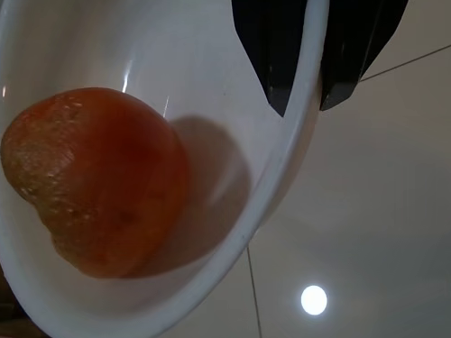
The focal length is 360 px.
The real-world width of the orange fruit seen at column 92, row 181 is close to 0.050 meters.
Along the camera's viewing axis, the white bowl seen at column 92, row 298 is 0.119 meters out.
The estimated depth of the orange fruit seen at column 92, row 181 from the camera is 0.109 meters.
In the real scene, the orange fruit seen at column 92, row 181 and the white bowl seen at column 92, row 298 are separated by 0.042 meters, point to point.
